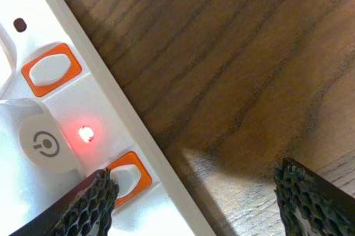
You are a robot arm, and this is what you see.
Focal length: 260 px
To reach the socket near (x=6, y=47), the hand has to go left.
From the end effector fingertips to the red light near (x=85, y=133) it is 4.5 centimeters.
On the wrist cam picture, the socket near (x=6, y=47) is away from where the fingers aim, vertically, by 4.4 centimeters up.
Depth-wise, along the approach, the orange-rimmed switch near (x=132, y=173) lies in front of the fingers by 0.8 centimeters.
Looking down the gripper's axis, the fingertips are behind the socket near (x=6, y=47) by 3.4 centimeters.
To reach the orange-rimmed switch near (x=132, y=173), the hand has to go left.
